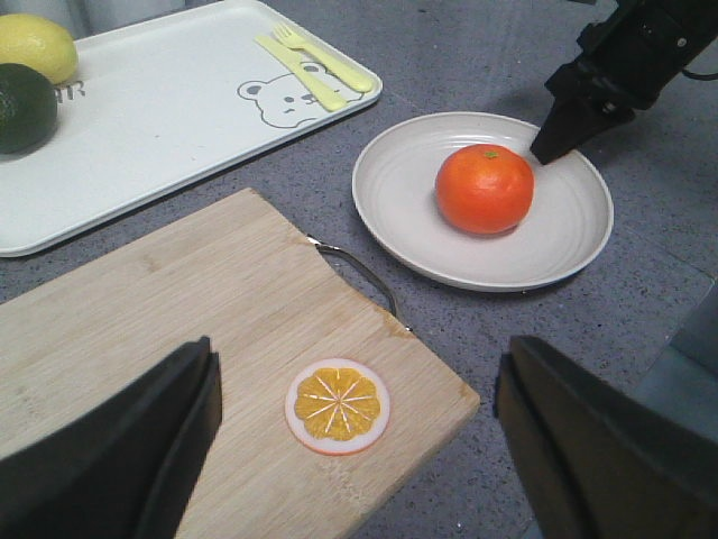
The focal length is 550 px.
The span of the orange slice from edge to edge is 5.8 centimeters.
